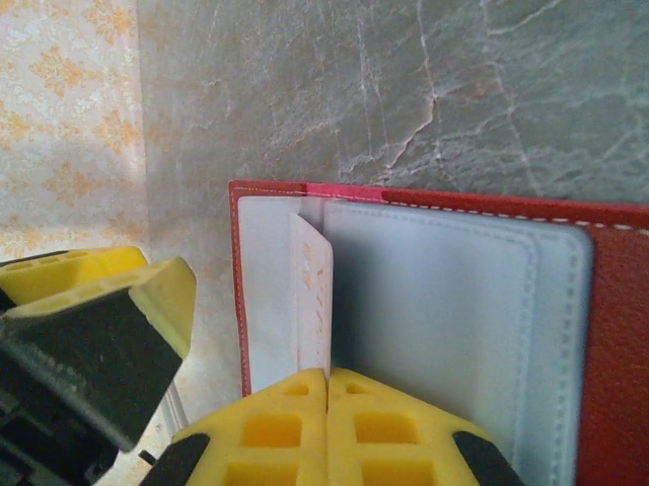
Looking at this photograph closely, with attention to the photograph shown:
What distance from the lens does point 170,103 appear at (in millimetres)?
338

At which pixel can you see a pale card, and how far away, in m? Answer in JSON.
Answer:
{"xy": [312, 294], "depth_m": 0.110}

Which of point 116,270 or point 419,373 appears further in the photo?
point 116,270

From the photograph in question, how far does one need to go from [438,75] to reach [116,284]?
0.128 m

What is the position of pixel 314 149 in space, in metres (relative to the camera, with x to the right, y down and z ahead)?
(-0.004, -0.028, 0.123)

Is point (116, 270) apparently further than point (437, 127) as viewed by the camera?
Yes

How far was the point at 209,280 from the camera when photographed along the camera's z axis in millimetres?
261

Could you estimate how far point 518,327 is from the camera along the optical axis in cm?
6.3

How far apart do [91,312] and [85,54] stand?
522 mm

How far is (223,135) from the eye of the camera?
0.677 feet

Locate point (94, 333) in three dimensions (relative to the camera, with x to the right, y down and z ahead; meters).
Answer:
(-0.076, 0.030, 0.127)

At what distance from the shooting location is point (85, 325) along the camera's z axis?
0.411 ft

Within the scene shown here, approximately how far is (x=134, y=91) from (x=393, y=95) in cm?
56.3

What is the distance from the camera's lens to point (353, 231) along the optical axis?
0.331 ft

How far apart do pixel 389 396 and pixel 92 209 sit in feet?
1.934

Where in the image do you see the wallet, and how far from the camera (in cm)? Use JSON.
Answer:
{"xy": [436, 304], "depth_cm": 7.7}

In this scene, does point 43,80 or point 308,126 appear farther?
point 43,80

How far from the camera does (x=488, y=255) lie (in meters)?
0.066

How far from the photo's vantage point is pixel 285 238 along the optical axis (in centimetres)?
13.6
